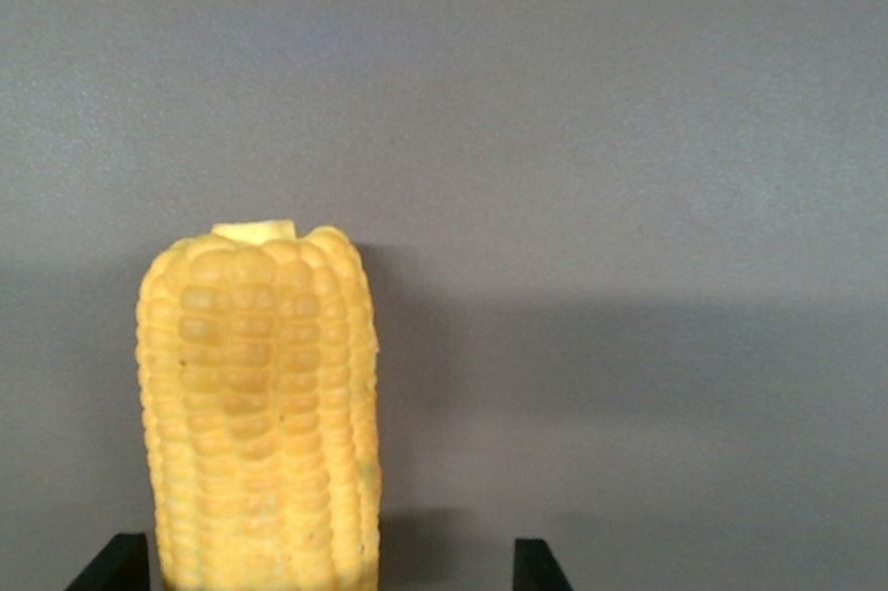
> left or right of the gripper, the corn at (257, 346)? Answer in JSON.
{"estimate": "left"}
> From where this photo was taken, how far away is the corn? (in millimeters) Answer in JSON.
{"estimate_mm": 114}
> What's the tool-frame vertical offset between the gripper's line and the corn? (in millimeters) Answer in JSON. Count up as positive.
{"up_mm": 61}
